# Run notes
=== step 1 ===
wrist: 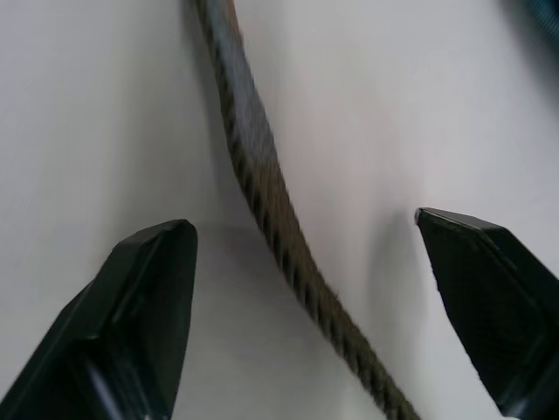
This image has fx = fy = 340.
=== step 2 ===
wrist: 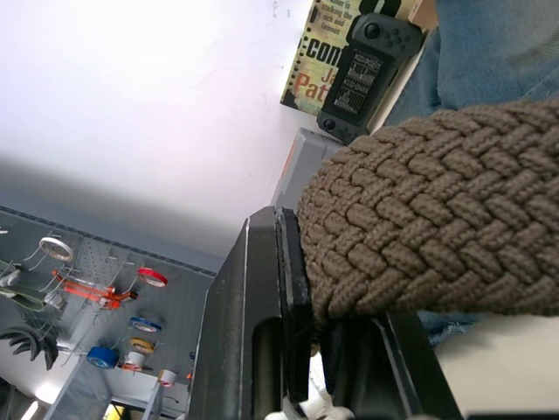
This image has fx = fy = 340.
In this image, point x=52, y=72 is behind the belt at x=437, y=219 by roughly seventy centimetres.
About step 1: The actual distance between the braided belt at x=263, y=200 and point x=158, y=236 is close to three centimetres.
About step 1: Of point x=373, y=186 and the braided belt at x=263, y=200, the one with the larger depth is point x=373, y=186.
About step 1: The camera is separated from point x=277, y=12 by twelve centimetres.
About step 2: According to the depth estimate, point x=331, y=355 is six centimetres from the camera.
